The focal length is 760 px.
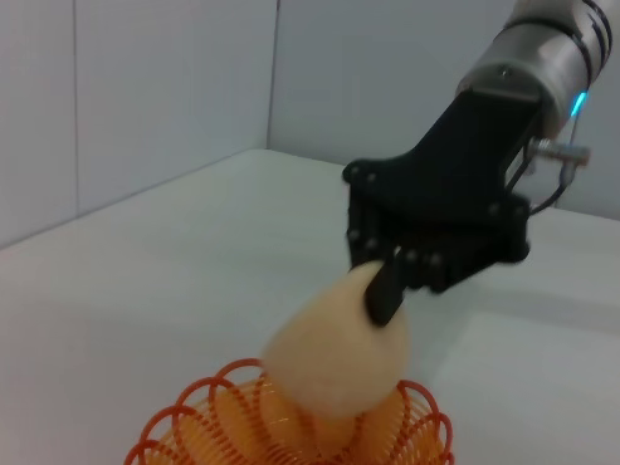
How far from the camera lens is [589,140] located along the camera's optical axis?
826 mm

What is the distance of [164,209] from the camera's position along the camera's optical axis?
2.336 feet

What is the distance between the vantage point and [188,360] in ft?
1.53

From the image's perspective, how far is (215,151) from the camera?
0.84 meters

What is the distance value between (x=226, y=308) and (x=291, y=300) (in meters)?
0.05

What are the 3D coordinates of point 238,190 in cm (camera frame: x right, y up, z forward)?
(-7.4, 4.4, 79.5)

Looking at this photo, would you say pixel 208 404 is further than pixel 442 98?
No

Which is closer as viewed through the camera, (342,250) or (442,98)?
(342,250)

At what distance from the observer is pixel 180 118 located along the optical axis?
2.494 feet

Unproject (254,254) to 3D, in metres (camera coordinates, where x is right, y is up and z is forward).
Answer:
(-0.046, -0.018, 0.636)

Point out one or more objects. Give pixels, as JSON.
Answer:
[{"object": "pastry", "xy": [336, 353]}]

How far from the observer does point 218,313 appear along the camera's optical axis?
528mm

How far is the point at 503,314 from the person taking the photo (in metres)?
0.58

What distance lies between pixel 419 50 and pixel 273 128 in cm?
20.2

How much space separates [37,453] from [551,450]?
0.27 metres

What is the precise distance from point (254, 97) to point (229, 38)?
0.10 m

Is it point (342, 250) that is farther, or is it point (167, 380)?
point (342, 250)

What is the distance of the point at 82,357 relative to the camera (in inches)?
17.96
